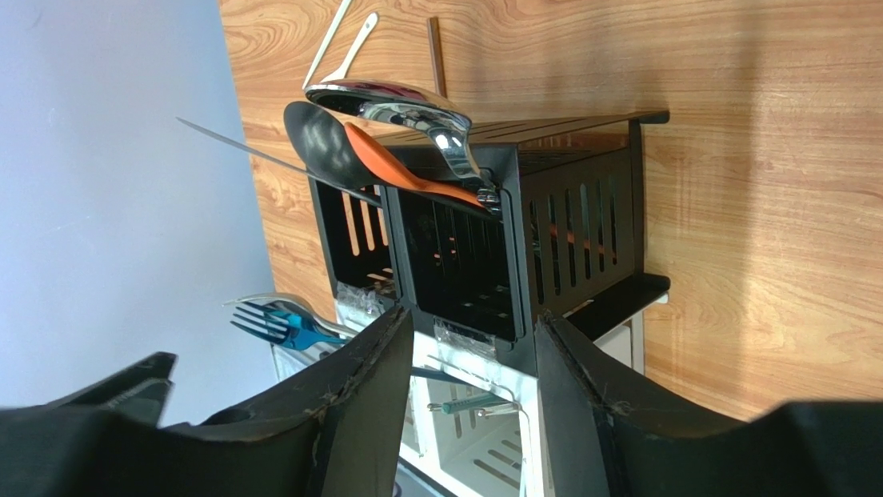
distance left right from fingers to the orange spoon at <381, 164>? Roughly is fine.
Left by 4 centimetres.
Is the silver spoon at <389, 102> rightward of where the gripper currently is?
No.
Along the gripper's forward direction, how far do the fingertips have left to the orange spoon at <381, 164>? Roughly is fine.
Approx. 9 centimetres.
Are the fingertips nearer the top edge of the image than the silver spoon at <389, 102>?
No.
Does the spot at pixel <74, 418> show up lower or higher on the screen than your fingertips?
Lower.
